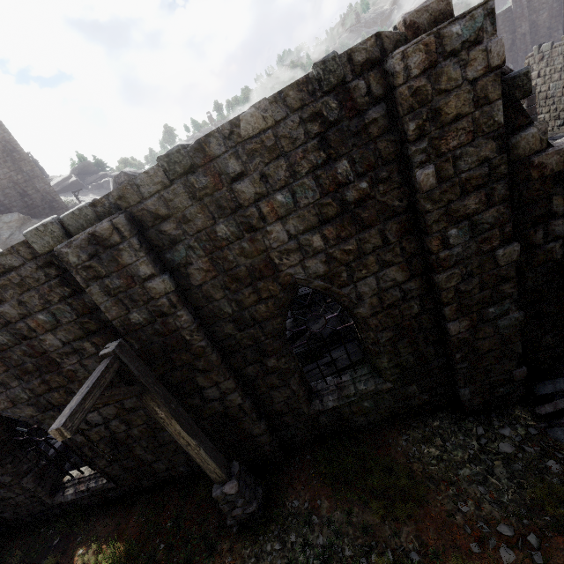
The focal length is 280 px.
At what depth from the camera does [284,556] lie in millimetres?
5266

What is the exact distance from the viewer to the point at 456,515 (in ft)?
16.0

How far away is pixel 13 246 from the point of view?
4.71 m

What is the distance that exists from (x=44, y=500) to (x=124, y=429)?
3775mm

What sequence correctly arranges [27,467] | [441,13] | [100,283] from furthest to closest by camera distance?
1. [27,467]
2. [100,283]
3. [441,13]

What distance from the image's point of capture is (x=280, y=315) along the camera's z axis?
5469 mm

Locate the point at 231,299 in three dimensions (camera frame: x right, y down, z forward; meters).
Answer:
(-0.95, 0.32, 5.28)

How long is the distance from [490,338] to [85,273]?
290 inches

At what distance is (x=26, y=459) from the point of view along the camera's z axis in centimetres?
726

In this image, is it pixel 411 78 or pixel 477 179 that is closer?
pixel 411 78

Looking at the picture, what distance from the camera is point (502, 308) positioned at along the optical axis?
16.9 feet

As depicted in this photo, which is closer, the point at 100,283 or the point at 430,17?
the point at 430,17

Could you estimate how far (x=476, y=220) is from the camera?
444 centimetres

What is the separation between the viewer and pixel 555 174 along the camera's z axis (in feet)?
14.8

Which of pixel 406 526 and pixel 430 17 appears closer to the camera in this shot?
pixel 430 17

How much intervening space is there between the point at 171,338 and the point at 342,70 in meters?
5.03

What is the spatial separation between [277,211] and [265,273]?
3.69ft

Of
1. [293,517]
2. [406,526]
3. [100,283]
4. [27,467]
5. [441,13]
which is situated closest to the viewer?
[441,13]

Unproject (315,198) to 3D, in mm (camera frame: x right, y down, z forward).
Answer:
(542, -1331, 4508)

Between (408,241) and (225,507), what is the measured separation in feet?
20.5

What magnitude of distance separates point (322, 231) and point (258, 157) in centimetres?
154

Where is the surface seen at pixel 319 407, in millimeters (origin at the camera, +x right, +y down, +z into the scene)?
(869, 2914, 6543)

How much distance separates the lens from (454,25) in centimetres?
343
